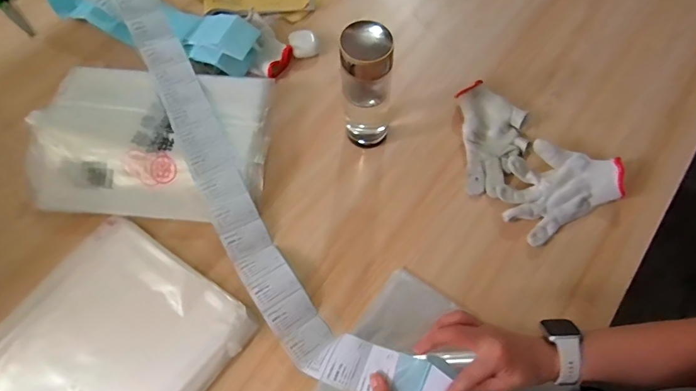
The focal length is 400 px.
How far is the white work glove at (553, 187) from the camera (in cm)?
58.9
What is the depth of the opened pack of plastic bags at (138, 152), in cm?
57.9
